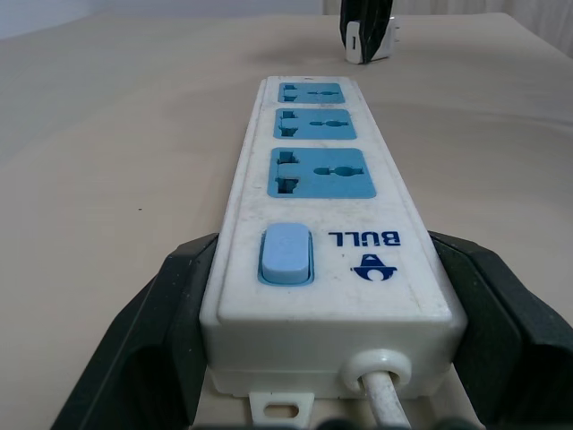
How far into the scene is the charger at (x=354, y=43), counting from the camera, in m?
0.337 meters
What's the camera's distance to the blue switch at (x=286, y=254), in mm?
80 millimeters
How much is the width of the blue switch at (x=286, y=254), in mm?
12 millimeters
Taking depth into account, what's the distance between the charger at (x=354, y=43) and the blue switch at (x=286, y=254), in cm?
31.7 centimeters
